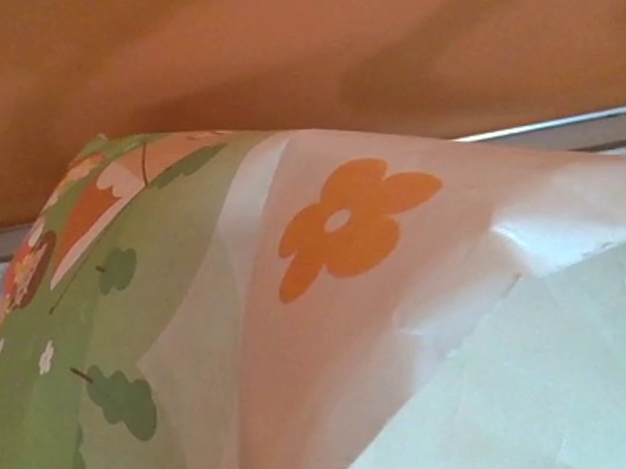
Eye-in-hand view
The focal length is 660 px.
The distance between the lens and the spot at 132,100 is 39.9 cm.
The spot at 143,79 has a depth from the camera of 39.0 cm.
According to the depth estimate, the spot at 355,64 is 41.4 cm from the camera.
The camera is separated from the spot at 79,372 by 15.0 cm.
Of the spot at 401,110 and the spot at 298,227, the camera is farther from the spot at 401,110.
